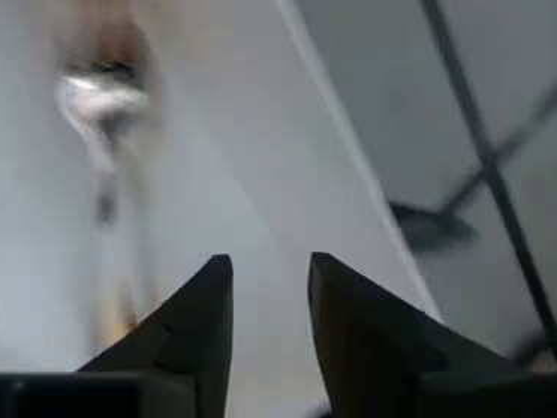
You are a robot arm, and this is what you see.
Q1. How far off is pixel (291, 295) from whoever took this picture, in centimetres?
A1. Looks like 22.2 centimetres.

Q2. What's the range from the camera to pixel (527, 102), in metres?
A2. Depth: 1.708 metres.

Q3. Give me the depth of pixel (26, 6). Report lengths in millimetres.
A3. Around 149 millimetres.

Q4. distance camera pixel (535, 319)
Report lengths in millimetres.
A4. 1945 millimetres from the camera.

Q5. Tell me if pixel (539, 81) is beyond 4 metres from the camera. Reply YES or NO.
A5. NO

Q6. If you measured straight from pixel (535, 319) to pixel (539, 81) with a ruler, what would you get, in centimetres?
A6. About 88.5 centimetres apart.

